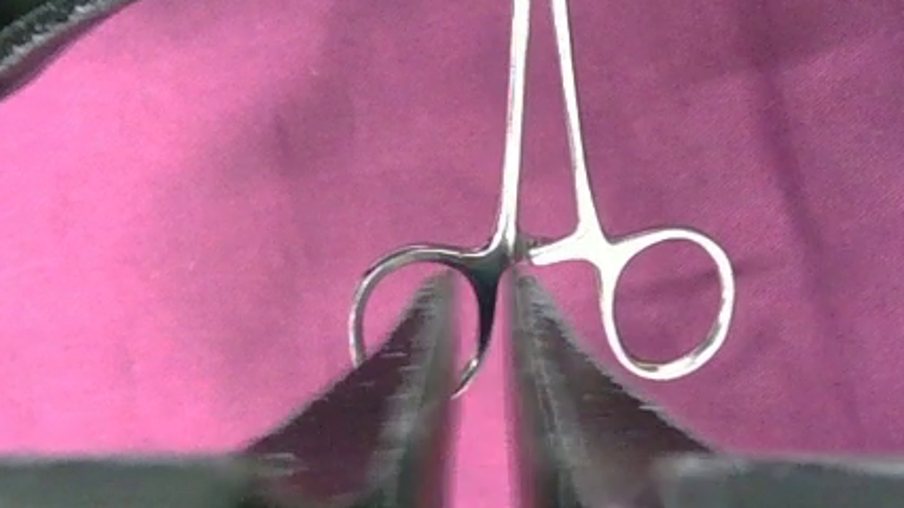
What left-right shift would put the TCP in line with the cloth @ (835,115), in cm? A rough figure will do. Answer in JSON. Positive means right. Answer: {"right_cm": 7}
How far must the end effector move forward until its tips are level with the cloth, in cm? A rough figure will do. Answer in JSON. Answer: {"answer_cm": 4}
